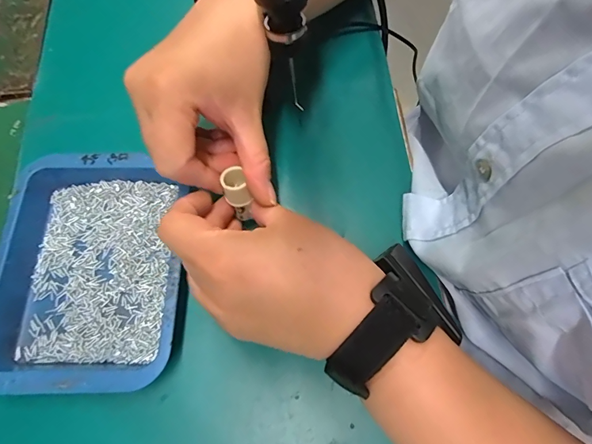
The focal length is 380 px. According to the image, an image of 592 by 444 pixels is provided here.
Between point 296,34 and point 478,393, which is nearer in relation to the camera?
point 478,393

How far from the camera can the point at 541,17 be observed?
16.6 centimetres

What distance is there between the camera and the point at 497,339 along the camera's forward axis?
0.270 meters

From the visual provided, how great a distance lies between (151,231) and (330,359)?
0.158 metres

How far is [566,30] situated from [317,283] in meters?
0.159

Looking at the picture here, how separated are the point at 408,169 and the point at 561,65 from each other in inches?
5.64

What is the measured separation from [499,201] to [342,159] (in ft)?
0.467

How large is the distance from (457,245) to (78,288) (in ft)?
0.823

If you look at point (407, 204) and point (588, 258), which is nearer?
point (588, 258)

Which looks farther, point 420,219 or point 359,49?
point 359,49

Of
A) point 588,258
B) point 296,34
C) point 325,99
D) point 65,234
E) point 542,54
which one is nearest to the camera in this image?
point 588,258

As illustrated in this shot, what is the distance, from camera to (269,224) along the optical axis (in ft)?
0.730

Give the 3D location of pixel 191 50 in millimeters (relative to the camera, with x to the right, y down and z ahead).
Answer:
(-57, -95, 214)

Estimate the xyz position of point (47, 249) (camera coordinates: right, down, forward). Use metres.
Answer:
(-0.174, 0.020, 0.280)

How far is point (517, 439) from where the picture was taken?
169mm

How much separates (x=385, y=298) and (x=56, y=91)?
12.84 inches

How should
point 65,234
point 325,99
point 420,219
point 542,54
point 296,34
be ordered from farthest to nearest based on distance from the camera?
point 325,99
point 65,234
point 420,219
point 296,34
point 542,54

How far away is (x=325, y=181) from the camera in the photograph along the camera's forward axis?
11.87 inches

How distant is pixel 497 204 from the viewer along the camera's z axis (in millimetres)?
191

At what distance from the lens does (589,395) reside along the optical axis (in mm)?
170

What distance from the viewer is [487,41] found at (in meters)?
0.195

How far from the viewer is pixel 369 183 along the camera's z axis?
300mm

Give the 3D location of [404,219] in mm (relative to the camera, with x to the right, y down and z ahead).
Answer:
(77, -2, 267)
